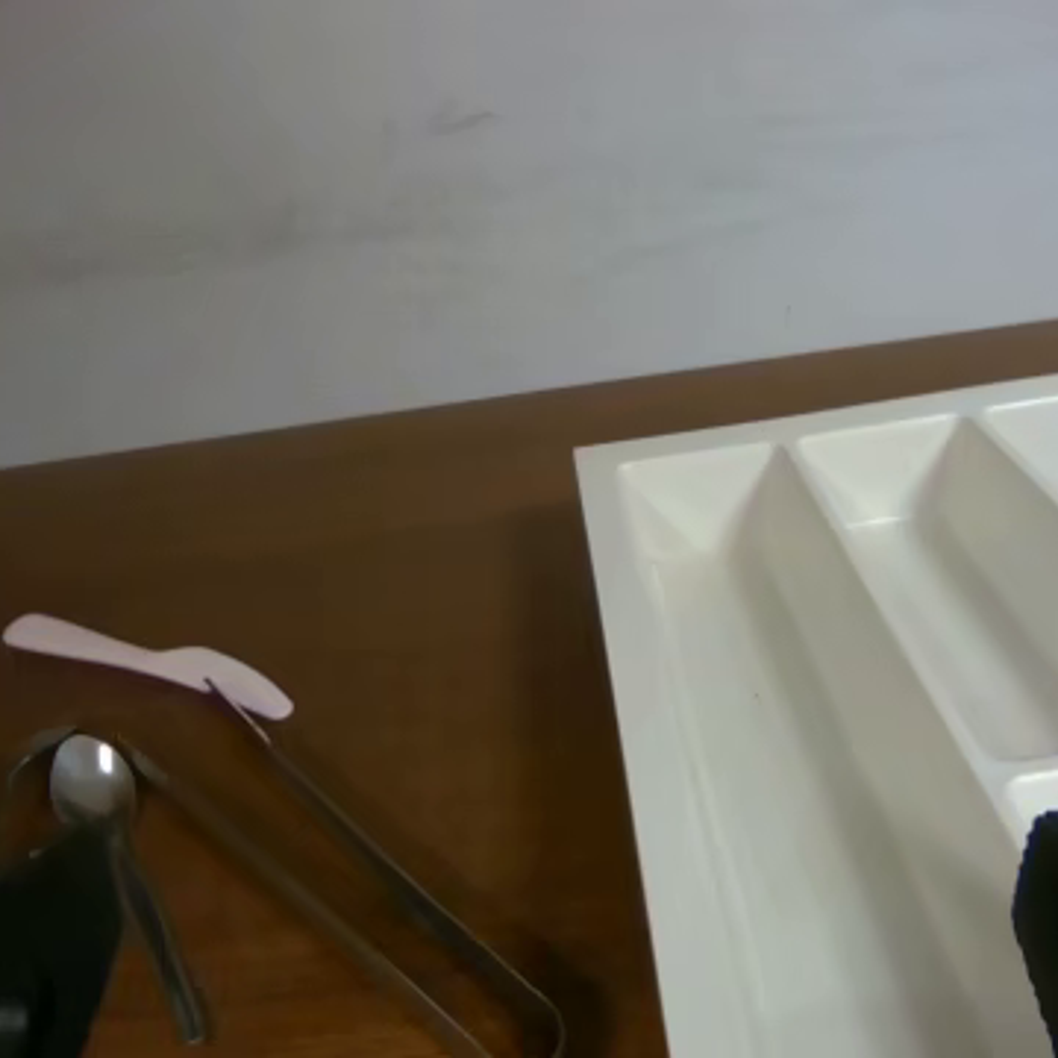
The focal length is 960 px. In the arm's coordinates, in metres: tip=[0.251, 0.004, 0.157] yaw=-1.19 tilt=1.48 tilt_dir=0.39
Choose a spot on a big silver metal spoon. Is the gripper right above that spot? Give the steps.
Big silver metal spoon: at (89, 774)
Spot straight below the gripper: below the picture
Error right in the picture ~ -0.196 m
Error up in the picture ~ 0.184 m
Picture right, in the arm's axes = (cos(yaw), sin(yaw)) = (cos(-1.19), sin(-1.19)) = (0.372, -0.928)
Picture up, in the arm's axes = (-sin(yaw), cos(yaw)) = (0.928, 0.372)
Move = error right * picture right + error up * picture up = -0.196 * (0.372, -0.928) + 0.184 * (0.928, 0.372) = (0.098, 0.250) m
New position = tip + move = (0.251, 0.004) + (0.098, 0.250) = (0.349, 0.254) m
Length of the move = sqrt(0.098**2 + 0.250**2) = 0.269 m
Lined up (within 0.02 m)? 0.269 >= 0.02, so no
